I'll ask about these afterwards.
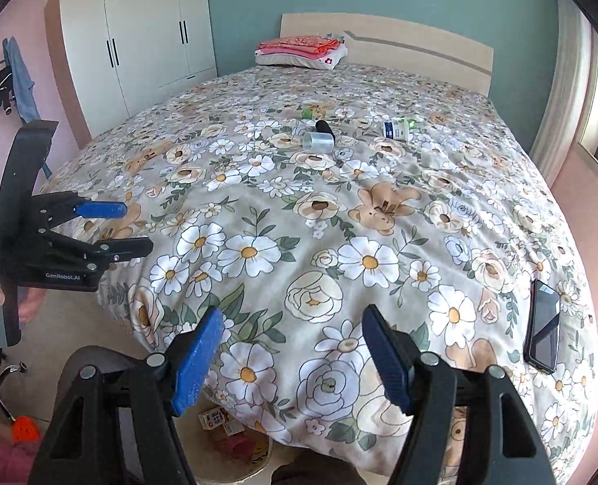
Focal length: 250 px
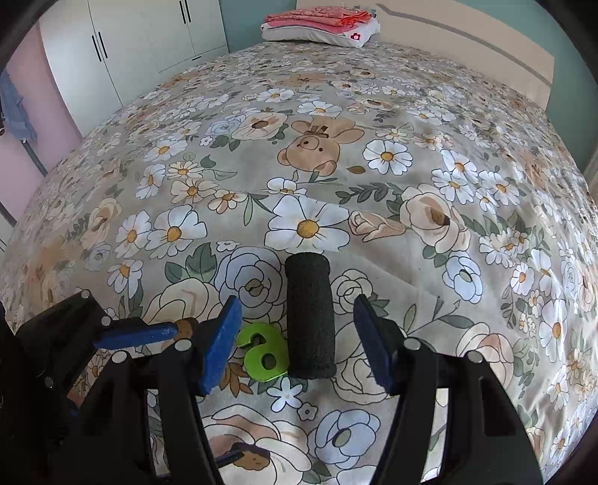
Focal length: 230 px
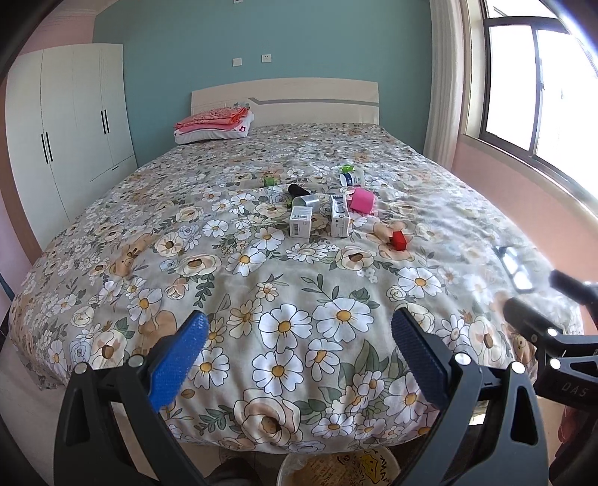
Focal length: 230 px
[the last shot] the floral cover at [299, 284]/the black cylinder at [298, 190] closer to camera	floral cover
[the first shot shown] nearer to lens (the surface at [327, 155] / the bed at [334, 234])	bed at [334, 234]
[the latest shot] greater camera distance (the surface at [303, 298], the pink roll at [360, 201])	pink roll at [360, 201]
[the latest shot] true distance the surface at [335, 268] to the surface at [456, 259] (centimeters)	26
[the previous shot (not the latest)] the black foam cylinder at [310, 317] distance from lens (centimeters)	14
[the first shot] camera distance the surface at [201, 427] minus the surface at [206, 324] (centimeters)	40
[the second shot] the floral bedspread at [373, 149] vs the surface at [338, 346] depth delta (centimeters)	12
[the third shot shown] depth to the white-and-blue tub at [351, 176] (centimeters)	66
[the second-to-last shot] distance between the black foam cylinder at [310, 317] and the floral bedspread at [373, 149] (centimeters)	23
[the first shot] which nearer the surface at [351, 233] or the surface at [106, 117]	surface at [351, 233]
